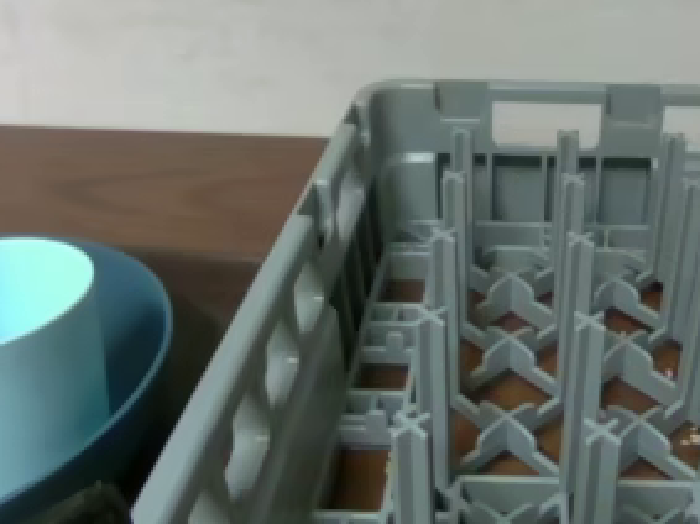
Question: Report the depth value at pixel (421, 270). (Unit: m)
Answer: 0.440

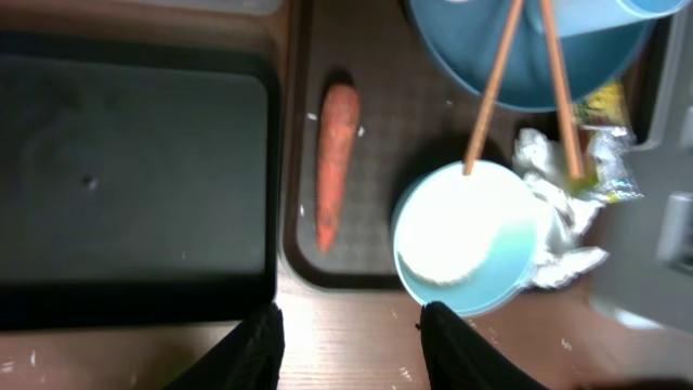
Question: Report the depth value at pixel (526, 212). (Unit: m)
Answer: 0.277

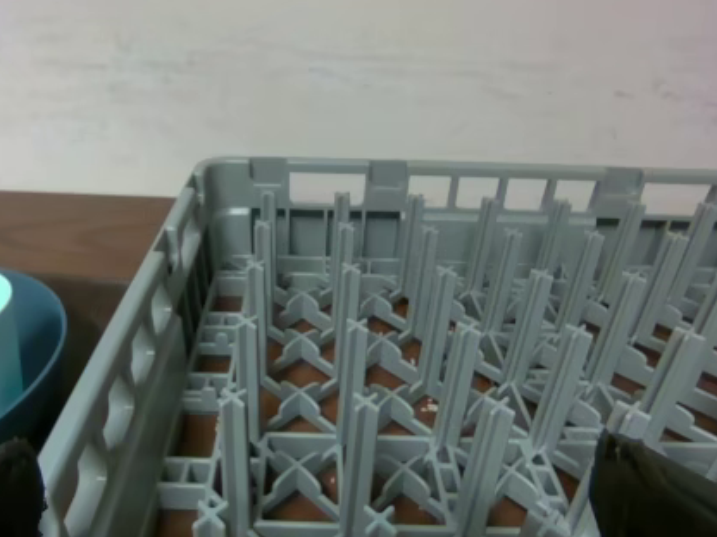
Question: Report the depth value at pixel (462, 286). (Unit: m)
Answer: 0.447

